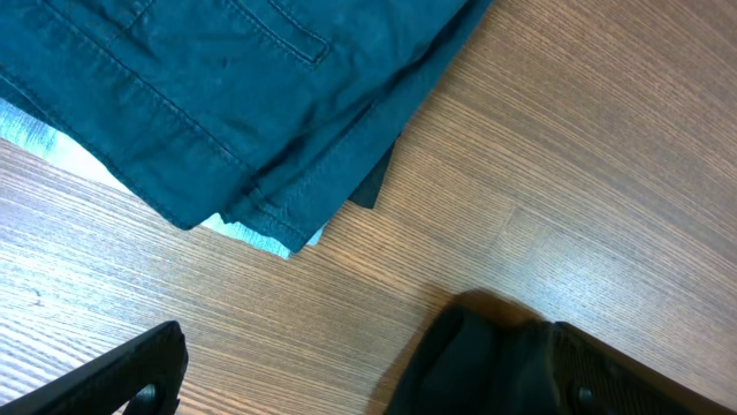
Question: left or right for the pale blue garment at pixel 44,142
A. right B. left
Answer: B

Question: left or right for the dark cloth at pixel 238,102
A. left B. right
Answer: A

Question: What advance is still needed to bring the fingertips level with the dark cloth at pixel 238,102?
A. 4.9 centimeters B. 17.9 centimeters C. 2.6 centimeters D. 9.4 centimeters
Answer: D

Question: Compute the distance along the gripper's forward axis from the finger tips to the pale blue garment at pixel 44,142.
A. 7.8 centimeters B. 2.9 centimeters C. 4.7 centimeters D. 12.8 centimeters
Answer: D

